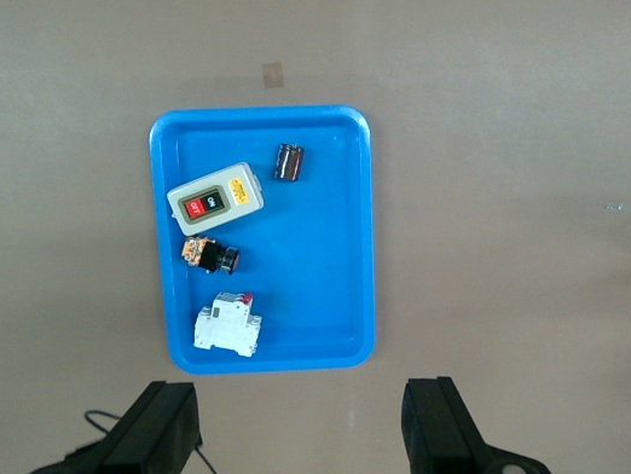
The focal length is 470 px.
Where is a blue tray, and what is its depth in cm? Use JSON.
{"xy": [306, 269], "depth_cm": 61.7}
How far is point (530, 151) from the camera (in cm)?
60.5
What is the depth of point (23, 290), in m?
0.606
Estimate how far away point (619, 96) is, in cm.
59.8
